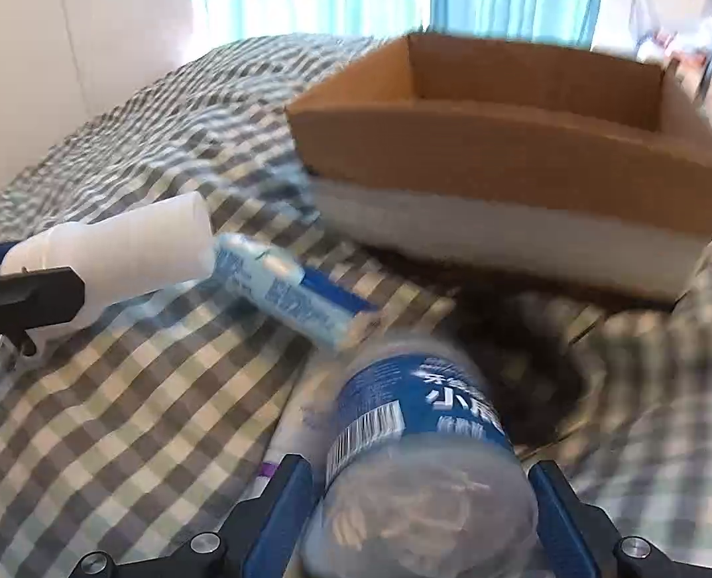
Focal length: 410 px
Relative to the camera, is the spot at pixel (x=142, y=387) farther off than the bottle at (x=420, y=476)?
yes
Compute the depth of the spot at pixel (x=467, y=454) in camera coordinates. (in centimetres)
9.6 cm
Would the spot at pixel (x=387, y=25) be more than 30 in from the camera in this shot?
yes
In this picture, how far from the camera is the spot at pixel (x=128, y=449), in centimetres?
13.9 cm
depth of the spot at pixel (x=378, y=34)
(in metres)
1.608 m
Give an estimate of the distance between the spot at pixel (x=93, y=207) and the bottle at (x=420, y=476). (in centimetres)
24.3 cm
